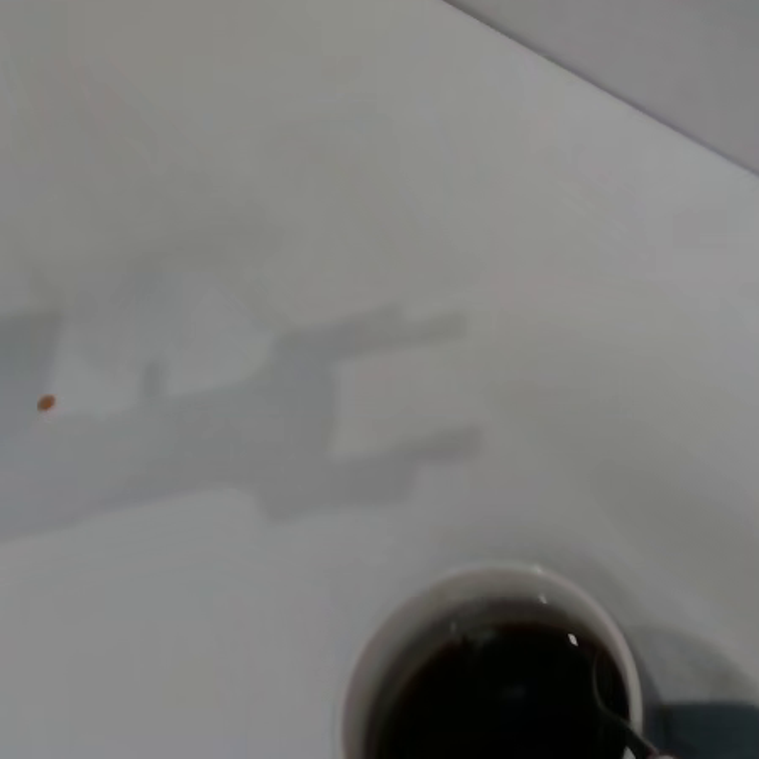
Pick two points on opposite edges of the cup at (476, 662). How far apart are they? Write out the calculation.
Actual size ≈ 7.4 cm
Opposite edges: (357, 662), (633, 662)
Size in pixels = 633 - 357 = 276 px
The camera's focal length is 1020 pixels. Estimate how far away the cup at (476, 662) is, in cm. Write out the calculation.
Distance from the camera = focal length · actual size / size in pixels = 1020 · 7.4 / 276 = 27.3 cm
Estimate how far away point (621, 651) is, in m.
0.26
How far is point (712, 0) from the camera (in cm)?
40.0
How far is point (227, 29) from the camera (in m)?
0.62
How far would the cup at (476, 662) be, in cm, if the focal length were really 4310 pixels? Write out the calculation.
Distance from the camera = focal length · actual size / size in pixels = 4310 · 7.4 / 276 = 115.6 cm
